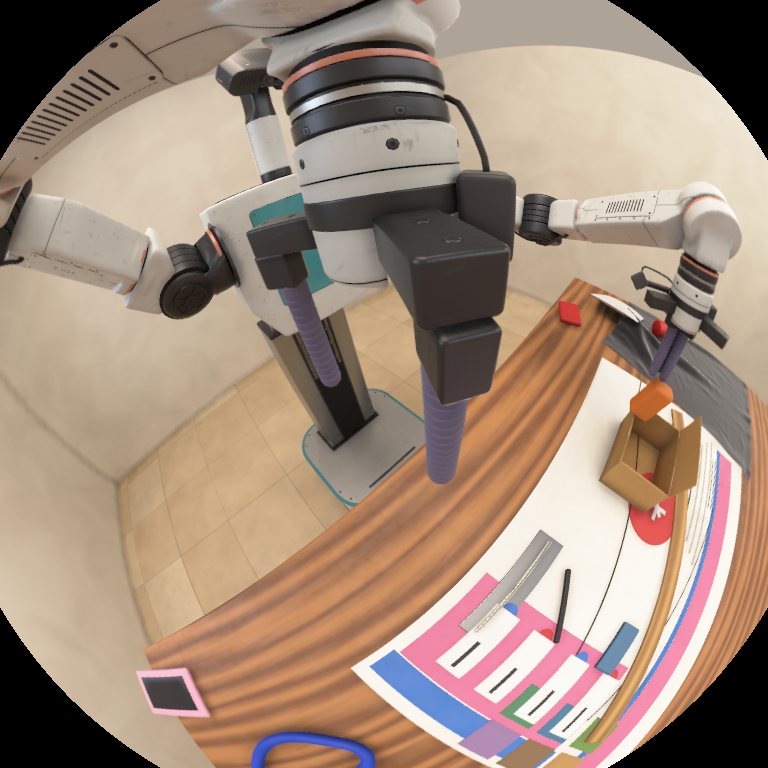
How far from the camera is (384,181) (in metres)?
0.068

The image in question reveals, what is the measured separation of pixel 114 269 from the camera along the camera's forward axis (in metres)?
0.192

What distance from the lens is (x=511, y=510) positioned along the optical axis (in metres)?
0.415

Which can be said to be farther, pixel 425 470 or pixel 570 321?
pixel 570 321

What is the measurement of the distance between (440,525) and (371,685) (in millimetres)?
327

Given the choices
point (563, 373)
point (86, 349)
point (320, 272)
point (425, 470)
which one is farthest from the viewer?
point (86, 349)

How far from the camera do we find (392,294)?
96.33 inches

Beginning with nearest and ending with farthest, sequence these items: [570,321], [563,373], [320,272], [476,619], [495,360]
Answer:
[495,360]
[476,619]
[320,272]
[563,373]
[570,321]

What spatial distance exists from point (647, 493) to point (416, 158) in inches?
23.75

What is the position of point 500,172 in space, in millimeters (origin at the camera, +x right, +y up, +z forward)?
(46, 84, 76)

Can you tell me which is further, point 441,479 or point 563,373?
point 563,373

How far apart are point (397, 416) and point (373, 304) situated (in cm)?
147.6

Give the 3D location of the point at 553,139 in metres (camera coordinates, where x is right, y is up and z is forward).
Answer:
(1.189, 1.716, 1.034)

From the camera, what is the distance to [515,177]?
1486 millimetres

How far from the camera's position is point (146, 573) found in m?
0.908

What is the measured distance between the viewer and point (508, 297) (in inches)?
85.19

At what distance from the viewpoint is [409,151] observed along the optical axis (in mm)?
61

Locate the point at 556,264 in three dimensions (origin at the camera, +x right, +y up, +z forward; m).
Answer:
(1.416, 0.981, 1.730)

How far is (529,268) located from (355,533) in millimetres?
2397

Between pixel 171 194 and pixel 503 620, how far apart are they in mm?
2194

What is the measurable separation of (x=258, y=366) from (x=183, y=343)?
2.188 feet

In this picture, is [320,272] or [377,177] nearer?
[377,177]

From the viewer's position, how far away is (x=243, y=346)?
1848 millimetres
